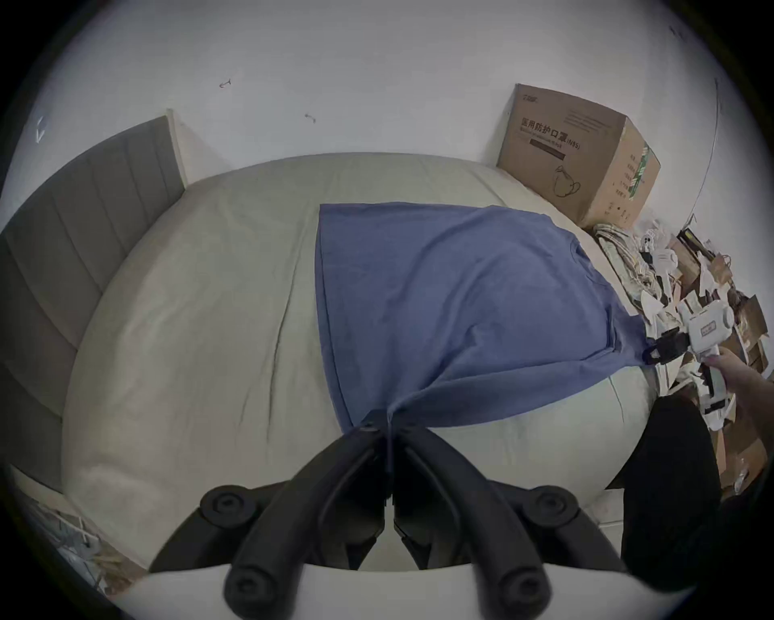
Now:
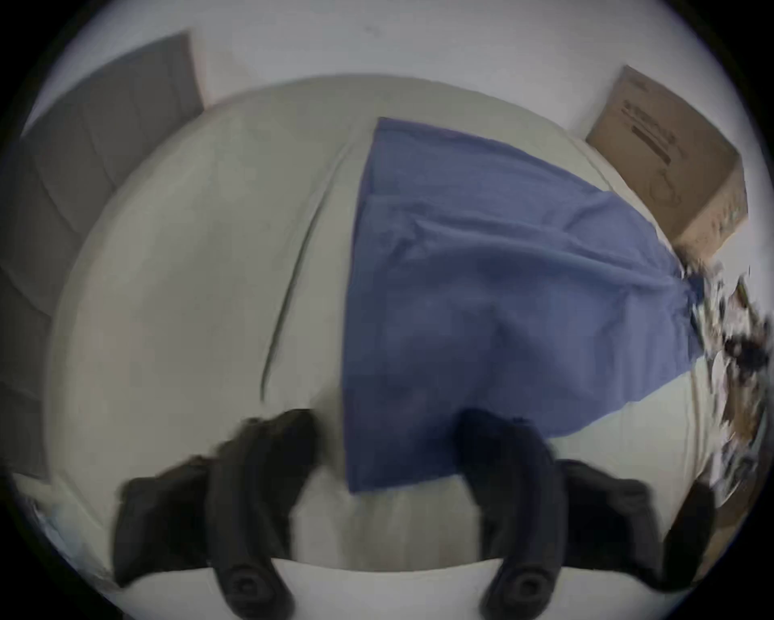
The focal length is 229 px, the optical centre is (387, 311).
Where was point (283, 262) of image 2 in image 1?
[286, 289]
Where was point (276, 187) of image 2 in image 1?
[272, 255]
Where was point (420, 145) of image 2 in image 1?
[348, 218]
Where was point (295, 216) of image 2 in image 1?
[287, 268]
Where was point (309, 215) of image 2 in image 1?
[294, 267]
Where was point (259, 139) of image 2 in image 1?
[248, 224]
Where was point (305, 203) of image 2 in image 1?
[291, 262]
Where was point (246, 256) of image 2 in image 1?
[266, 289]
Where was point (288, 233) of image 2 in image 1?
[285, 276]
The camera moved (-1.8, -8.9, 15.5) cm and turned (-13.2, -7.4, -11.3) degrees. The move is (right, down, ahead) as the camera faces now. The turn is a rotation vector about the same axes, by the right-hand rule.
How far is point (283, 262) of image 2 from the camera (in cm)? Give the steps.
Match in image 1: (286, 289)
Lens distortion: too large to triangulate
Estimated depth: about 14.0 cm
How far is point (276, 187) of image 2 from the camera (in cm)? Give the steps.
Match in image 1: (272, 255)
Lens distortion: too large to triangulate
Estimated depth: about 17.1 cm
